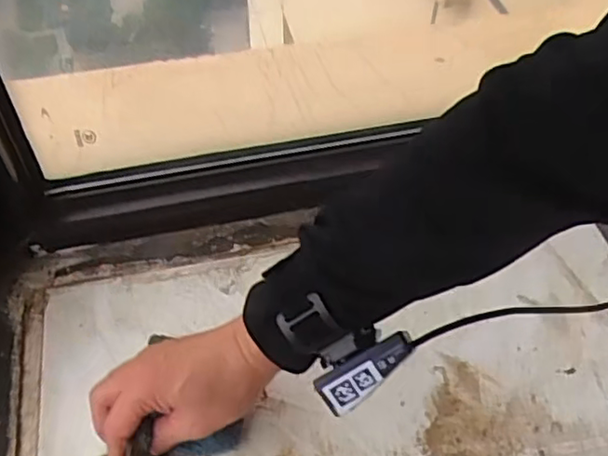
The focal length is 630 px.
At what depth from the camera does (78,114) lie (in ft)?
2.557

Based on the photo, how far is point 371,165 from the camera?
599 mm

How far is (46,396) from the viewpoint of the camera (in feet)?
1.625

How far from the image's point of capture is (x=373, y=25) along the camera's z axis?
78.8cm

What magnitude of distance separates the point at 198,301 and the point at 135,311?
0.055 meters

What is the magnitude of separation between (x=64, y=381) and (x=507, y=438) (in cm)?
34.8

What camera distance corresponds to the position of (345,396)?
1.383ft

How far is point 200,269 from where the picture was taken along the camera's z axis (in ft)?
1.902

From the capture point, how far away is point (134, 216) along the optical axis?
0.589 metres

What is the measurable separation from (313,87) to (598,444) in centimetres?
49.6

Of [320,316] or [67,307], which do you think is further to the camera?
[67,307]

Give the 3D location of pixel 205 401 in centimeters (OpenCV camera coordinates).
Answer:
(-6.6, 11.6, 42.2)

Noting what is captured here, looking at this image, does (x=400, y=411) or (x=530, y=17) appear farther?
(x=530, y=17)

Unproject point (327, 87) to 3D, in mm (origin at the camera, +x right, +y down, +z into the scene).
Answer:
(29, -172, 779)

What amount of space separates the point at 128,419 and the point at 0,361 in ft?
0.512

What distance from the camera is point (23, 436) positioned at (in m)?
0.479

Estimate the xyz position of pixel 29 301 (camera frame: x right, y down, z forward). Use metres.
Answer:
(-0.241, 0.065, 0.556)

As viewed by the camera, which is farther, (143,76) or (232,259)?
(143,76)

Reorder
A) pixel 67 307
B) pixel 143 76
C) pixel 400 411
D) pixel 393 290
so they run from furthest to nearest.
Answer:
pixel 143 76
pixel 67 307
pixel 400 411
pixel 393 290

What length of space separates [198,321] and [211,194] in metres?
0.121

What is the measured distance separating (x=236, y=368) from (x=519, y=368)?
24.1 centimetres

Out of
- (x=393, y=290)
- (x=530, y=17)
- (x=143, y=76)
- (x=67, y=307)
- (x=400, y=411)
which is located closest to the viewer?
(x=393, y=290)

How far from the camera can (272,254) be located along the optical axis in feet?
1.939
